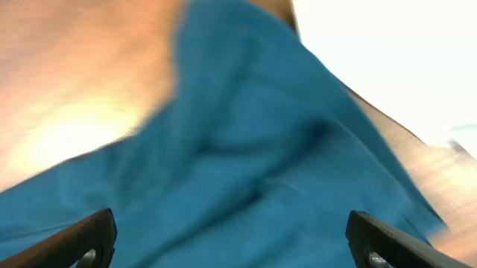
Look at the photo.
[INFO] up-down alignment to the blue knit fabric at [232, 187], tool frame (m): down: 0.058
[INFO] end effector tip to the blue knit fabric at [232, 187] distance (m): 0.115
